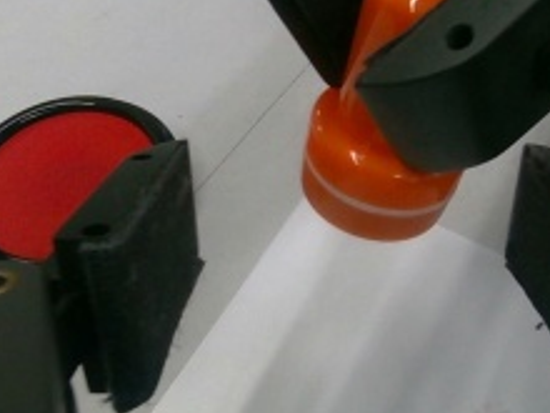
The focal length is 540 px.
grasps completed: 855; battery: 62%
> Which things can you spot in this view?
I can spot a glossy orange object, a red disc with a black rim, dark gripper parts and a white sheet on a pale surface.
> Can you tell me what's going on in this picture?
Dark gripper parts are seen close up around a glossy orange object with a rounded base, above a pale surface with a white sheet and a red disc with a black rim.
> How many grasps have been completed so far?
855 grasps have been completed.
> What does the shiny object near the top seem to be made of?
It seems to be made of smooth, glossy plastic.
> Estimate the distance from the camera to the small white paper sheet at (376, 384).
approximately 14.1 cm
